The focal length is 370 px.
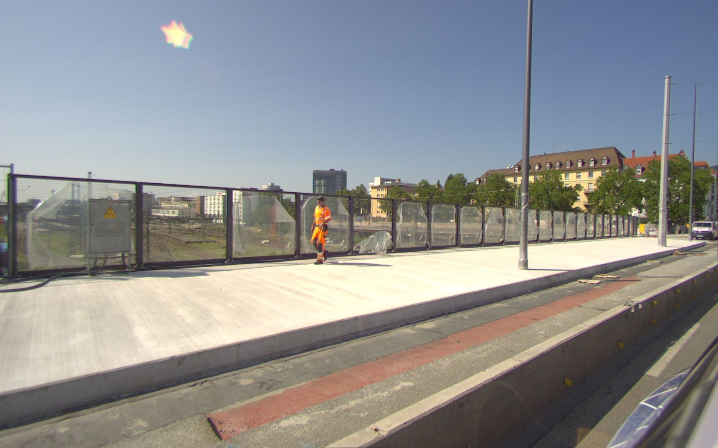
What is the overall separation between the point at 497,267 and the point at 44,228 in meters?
10.2

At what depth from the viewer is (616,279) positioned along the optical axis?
34.1ft

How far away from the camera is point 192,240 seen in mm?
8737

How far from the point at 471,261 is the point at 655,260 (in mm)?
10025

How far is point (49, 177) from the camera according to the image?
705 cm

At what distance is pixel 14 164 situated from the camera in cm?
663

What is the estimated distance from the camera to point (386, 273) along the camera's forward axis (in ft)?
28.0

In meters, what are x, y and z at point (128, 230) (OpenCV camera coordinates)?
(-4.54, 0.20, 7.47)

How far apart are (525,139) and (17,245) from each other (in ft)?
37.8

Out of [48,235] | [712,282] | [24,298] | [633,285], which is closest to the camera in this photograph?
[24,298]

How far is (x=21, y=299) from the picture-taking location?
529cm

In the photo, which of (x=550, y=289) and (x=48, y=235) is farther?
(x=550, y=289)

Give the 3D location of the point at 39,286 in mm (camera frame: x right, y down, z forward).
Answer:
(-5125, 1056, 6053)

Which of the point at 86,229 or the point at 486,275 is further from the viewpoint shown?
the point at 486,275

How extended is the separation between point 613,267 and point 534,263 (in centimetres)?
367

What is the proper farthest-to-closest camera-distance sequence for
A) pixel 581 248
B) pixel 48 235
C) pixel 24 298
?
1. pixel 581 248
2. pixel 48 235
3. pixel 24 298

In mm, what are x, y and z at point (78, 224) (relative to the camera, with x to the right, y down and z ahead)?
(-5466, 86, 7365)

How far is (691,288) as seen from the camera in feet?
21.5

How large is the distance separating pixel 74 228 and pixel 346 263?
19.3ft

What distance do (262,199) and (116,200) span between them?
11.3ft

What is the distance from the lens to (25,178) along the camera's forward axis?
22.3 feet

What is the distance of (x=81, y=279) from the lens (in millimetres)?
6734

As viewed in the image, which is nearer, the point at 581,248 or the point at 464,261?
the point at 464,261
